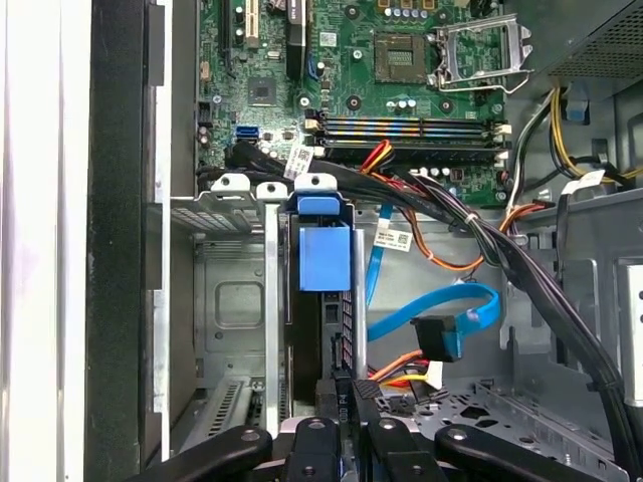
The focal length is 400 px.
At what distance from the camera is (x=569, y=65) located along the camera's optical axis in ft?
0.939

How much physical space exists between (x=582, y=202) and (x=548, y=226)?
0.126 ft

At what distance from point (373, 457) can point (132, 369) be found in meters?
0.087

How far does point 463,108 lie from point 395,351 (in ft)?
0.679

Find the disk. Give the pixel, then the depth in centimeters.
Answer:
[324, 260], 16.4 centimeters

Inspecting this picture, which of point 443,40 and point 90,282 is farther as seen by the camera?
point 443,40

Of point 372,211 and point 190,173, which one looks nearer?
point 190,173

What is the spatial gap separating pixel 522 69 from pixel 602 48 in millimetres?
51

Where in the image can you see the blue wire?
[489, 310]

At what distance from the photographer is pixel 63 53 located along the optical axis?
1.031 feet

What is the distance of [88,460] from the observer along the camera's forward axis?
135mm

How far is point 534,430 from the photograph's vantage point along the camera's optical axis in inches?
9.33

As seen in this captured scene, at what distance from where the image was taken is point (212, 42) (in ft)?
1.009

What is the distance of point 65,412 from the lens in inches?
11.92

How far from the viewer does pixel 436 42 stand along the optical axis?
322 millimetres

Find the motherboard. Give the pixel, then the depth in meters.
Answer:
[402, 69], 0.320 meters

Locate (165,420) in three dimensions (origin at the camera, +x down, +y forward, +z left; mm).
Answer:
(64, 145, 56)

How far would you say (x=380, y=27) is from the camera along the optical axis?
322mm

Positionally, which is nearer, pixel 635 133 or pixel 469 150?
pixel 469 150

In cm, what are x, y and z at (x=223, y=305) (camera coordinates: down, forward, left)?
(4.7, 31.2, 7.5)
